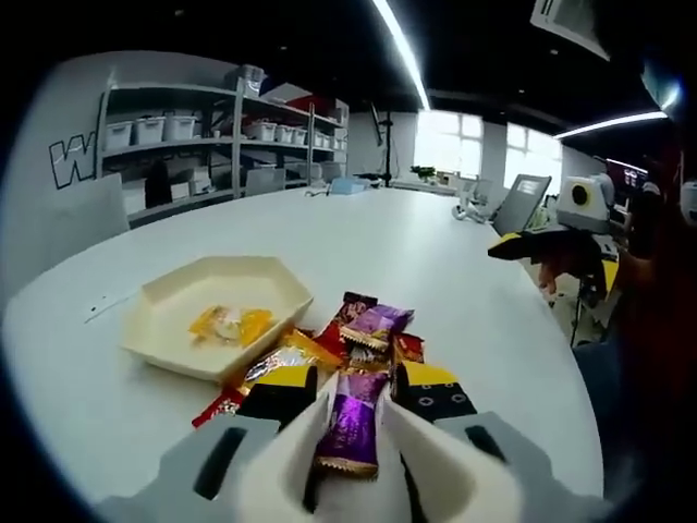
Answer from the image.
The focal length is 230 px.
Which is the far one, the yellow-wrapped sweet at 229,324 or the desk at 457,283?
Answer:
The desk lies farther out.
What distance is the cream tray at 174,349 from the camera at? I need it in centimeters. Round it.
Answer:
15 cm.
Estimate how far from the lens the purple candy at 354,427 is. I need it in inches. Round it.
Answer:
Its depth is about 4 in.
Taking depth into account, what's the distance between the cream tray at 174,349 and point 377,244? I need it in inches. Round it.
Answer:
Around 15 in.
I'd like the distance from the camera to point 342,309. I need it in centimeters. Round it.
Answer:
The depth is 22 cm.
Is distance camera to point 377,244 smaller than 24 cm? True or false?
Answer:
false
